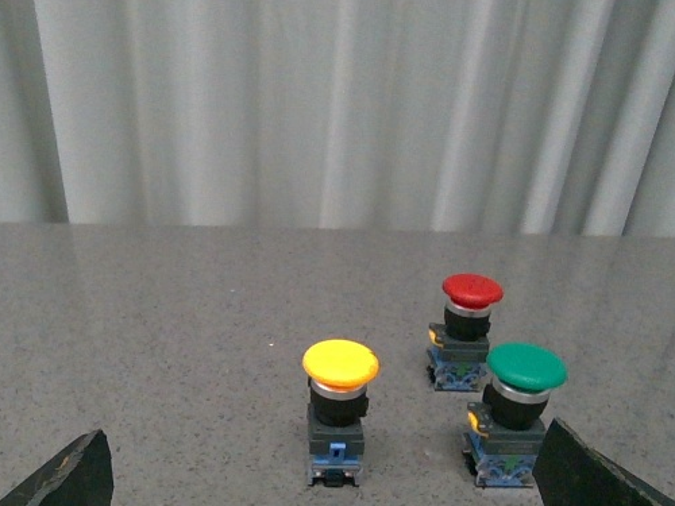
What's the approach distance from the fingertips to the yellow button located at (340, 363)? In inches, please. Roughly 5.8 in
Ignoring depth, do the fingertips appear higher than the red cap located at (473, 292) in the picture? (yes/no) No
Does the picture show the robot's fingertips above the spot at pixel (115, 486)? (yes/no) Yes
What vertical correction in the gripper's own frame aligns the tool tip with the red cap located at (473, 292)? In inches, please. 3.3 in down
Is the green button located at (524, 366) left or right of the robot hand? Right
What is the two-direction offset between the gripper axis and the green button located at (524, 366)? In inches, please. 4.7 in to the right, 3.2 in down
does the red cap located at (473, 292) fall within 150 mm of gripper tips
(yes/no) No
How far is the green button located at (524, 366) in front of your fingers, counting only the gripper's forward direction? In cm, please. Roughly 14.3 cm
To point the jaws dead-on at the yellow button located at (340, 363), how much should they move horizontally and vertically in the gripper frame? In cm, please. 2.7 cm to the right, 8.2 cm down
